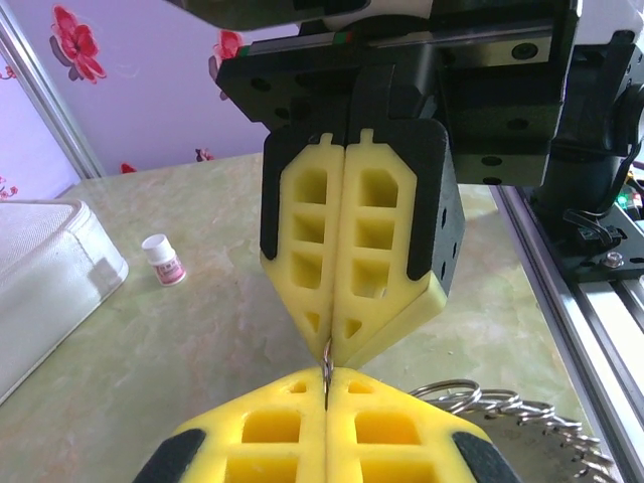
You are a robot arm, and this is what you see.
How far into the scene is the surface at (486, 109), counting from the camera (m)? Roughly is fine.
About 0.12 m
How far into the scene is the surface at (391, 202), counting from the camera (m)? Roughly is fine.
About 0.11 m
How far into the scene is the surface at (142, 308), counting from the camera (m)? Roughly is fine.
About 0.40 m
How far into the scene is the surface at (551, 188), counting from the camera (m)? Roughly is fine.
About 0.35 m
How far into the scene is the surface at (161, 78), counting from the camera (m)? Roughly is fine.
About 0.68 m
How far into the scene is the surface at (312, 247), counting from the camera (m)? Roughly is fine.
About 0.11 m
